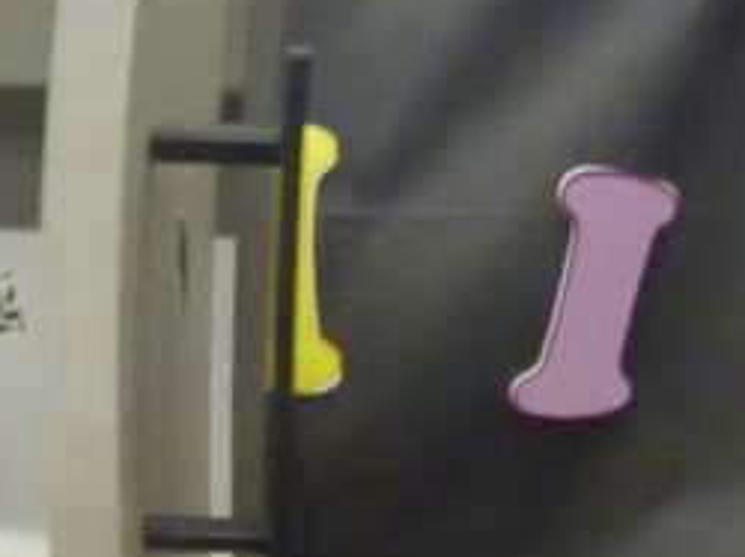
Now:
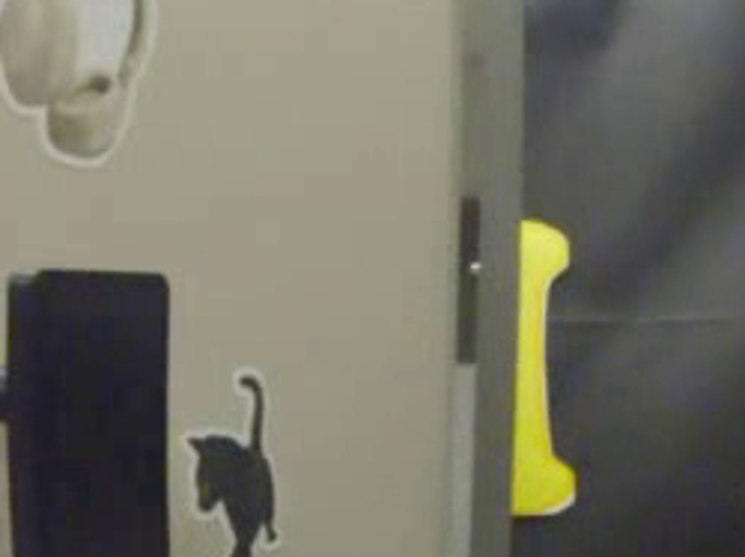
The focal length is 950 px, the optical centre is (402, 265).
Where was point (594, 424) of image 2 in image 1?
[356, 310]
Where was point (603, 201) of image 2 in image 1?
[369, 106]
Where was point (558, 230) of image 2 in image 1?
[331, 132]
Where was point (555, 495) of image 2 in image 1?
[324, 376]
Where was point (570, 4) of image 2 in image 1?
out of view
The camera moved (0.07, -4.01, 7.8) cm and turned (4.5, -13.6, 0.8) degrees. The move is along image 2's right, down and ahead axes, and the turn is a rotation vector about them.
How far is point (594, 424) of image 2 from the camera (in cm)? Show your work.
Same point in image 1: (356, 310)
Lens distortion: too large to triangulate
Depth by eye ≈ 89.7 cm
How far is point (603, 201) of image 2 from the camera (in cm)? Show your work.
Same point in image 1: (369, 106)
Lens distortion: too large to triangulate
Depth by eye ≈ 90.9 cm
